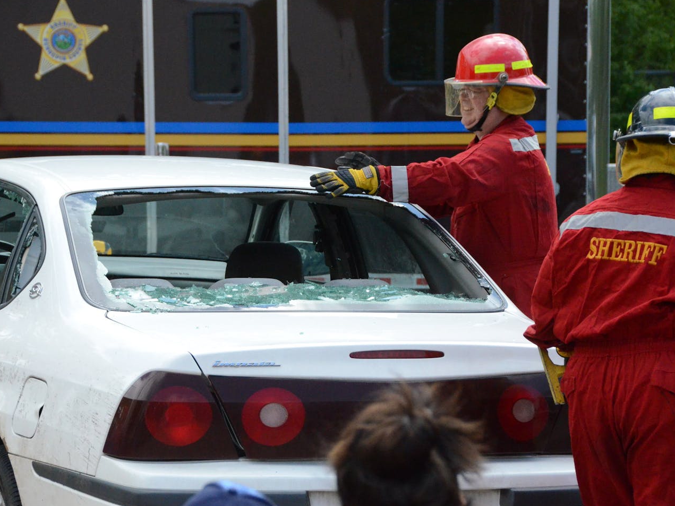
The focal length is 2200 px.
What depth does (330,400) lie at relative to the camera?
5.62 m

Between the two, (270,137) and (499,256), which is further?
(270,137)

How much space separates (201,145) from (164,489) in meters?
9.87

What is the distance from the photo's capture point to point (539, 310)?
586 centimetres

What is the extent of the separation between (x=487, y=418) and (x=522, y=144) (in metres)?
2.56

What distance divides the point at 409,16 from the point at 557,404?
8738 millimetres

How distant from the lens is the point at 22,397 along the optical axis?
20.2 ft

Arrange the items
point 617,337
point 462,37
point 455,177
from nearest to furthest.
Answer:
point 617,337 → point 455,177 → point 462,37

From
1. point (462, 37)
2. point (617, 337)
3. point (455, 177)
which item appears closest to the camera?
point (617, 337)

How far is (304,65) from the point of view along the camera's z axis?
14765 millimetres

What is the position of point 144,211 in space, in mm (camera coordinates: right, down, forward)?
(-1270, -276, 14469)

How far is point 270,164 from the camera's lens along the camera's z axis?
865 cm

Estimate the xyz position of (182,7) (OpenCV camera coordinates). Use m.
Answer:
(-1.04, -1.65, 14.85)

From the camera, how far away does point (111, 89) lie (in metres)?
15.0

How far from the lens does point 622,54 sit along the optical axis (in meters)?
35.5

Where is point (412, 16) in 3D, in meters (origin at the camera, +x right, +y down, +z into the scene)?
(0.50, -1.58, 14.70)

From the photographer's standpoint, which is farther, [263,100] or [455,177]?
[263,100]

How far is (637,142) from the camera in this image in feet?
18.7

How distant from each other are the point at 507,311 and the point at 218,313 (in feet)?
3.77

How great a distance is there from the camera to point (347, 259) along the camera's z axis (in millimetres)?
8961

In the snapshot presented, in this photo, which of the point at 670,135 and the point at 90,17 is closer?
the point at 670,135

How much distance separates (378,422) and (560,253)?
262cm

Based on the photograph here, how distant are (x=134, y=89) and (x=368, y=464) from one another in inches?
472
